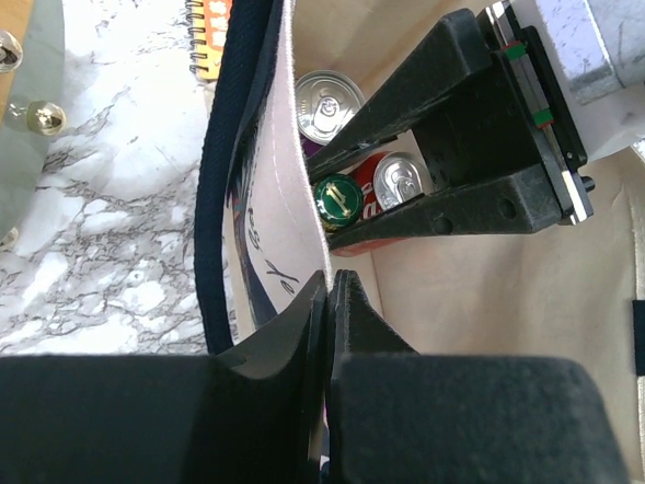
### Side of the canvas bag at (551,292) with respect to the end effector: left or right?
right

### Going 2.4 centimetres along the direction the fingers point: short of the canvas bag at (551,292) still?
yes

